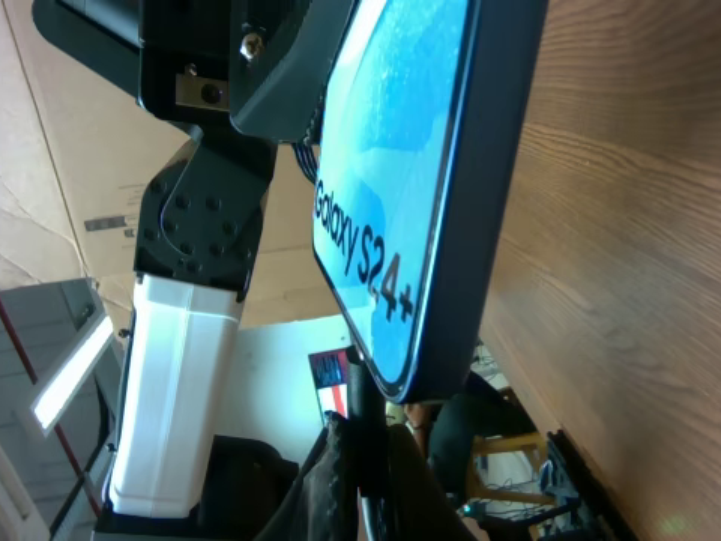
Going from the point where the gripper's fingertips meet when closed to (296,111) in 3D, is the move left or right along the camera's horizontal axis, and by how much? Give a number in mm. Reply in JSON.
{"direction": "left", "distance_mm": 22}

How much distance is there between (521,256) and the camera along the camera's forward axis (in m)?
0.627

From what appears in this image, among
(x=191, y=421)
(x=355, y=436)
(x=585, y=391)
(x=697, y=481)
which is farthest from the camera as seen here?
(x=585, y=391)

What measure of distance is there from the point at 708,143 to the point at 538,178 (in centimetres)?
25.3

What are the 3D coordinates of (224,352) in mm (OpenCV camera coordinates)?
(-74, 45, 272)

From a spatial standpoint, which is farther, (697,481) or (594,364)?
(594,364)

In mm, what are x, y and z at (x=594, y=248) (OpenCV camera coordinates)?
(220, -21, 447)

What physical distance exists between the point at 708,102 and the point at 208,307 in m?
0.317

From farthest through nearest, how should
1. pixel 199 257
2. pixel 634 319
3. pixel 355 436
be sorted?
pixel 634 319
pixel 199 257
pixel 355 436

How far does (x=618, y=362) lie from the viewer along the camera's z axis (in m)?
0.438

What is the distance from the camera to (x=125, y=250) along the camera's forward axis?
0.932 meters

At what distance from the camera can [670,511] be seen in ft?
1.285

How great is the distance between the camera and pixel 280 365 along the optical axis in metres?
3.592

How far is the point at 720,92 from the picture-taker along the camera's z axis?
276 millimetres

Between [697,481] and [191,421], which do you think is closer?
[191,421]

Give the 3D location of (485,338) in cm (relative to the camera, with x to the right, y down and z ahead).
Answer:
(22.4, 12.1, 86.0)

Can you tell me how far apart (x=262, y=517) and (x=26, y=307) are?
4491mm

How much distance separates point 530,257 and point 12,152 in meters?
0.843

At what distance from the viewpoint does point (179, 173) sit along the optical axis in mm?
226

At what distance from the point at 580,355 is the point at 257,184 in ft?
1.369

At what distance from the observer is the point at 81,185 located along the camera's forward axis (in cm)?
87.0

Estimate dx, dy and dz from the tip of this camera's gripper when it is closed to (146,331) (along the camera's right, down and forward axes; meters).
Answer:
(-0.115, -0.003, 0.164)

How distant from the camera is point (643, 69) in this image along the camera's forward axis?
33.7 cm

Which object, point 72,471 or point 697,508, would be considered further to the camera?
point 72,471

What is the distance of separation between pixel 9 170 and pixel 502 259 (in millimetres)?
826

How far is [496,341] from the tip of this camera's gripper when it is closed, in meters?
0.747

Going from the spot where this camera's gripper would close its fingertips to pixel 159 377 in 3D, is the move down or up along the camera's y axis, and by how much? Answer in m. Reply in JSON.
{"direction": "down", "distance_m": 0.024}
